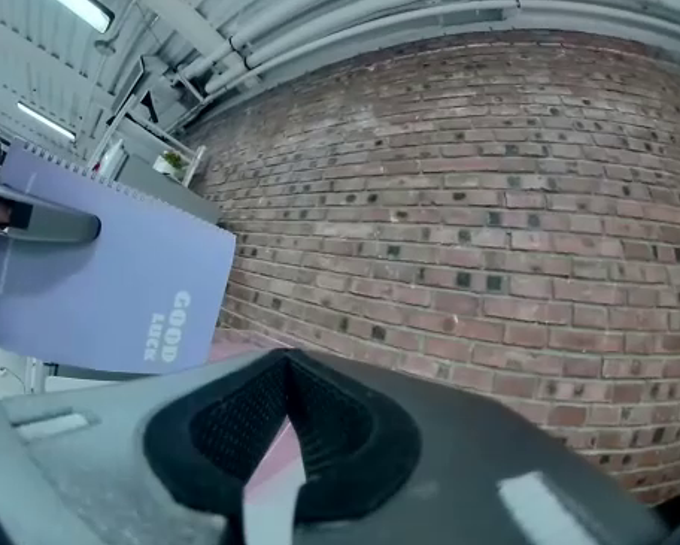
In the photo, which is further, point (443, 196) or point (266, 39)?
point (266, 39)

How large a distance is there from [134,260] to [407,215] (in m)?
0.680

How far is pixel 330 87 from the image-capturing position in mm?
964

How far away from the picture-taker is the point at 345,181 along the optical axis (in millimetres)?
794

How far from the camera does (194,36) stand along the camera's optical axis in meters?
0.830

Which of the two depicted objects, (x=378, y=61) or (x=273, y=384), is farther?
(x=378, y=61)

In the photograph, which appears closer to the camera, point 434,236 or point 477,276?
point 477,276

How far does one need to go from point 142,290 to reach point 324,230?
0.647 metres

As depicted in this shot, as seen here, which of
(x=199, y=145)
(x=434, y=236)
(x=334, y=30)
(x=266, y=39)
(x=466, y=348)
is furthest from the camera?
(x=199, y=145)

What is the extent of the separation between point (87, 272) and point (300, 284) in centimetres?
65.0

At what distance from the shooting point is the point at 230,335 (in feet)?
2.708

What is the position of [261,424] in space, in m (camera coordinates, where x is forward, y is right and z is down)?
(0.087, -0.031, 0.068)

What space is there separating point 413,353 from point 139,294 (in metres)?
0.604

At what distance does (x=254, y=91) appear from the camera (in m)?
1.292

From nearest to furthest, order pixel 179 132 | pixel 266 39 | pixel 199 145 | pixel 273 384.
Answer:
pixel 273 384, pixel 266 39, pixel 199 145, pixel 179 132

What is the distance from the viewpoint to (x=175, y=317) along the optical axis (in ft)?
0.680

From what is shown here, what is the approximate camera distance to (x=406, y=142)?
2.408 ft

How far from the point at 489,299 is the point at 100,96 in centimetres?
390.0

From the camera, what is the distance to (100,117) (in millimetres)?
1580

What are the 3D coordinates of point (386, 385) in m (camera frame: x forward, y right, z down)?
(0.084, 0.019, 0.042)

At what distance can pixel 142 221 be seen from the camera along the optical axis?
156mm

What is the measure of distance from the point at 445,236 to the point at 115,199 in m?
0.703

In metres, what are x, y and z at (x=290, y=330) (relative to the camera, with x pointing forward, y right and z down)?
(0.738, -0.160, 0.197)
